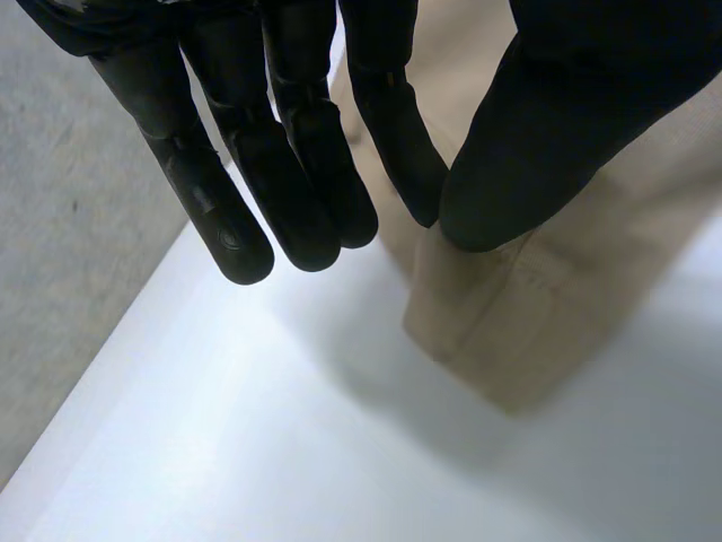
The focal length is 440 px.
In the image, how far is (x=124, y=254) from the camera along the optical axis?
481mm

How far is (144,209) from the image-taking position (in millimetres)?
485

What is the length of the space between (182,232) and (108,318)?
123mm

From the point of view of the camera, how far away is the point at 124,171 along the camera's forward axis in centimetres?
46.8

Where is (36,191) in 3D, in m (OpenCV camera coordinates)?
(-0.318, -0.081, 0.429)

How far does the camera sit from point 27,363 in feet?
1.46

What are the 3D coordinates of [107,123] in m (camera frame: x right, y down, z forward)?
(-0.262, -0.156, 0.453)

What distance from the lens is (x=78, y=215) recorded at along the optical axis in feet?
1.48

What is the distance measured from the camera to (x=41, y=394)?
456 millimetres

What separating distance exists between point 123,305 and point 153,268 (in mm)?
52

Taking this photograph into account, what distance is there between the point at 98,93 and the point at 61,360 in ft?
0.92

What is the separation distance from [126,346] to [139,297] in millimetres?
89

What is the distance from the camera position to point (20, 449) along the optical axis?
451 millimetres

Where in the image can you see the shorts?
(530, 306)

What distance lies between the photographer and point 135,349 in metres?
0.38
